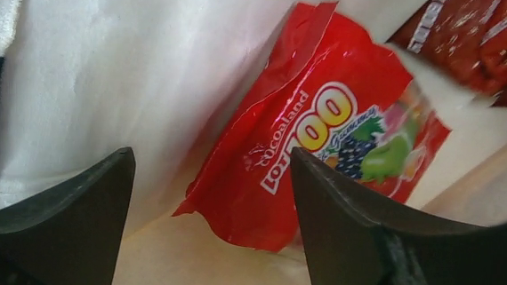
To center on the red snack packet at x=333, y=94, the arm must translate right.
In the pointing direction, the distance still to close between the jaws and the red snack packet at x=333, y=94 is 1.6 inches.
